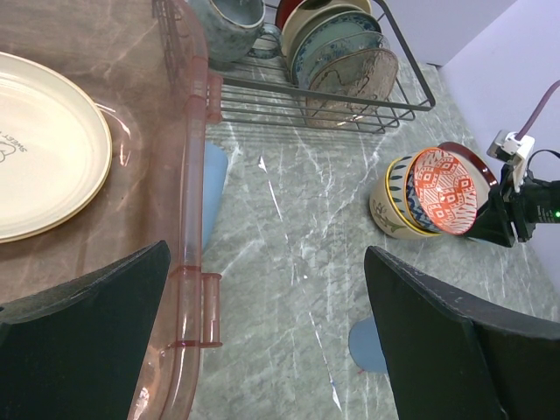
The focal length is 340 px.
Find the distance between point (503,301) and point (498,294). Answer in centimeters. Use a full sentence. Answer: Between point (503,301) and point (498,294), the distance is 1.7 centimeters.
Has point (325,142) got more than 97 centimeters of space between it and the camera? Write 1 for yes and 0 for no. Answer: 0
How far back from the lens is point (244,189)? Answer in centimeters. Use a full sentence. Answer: Along the camera's viewing axis, point (244,189) is 44.1 centimeters out.
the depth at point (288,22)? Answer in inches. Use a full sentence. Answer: Point (288,22) has a depth from the camera of 19.8 inches.
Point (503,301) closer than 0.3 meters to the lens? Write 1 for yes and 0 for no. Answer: 0
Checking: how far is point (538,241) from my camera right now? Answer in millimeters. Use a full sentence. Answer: The distance between the lens and point (538,241) is 739 millimeters.
